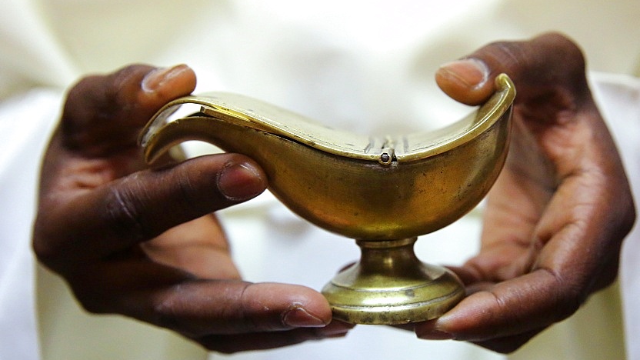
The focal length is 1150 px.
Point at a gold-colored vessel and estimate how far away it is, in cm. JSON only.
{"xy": [359, 188], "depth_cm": 38.7}
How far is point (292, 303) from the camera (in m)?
0.393
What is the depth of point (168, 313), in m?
0.424
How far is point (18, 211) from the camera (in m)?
0.490
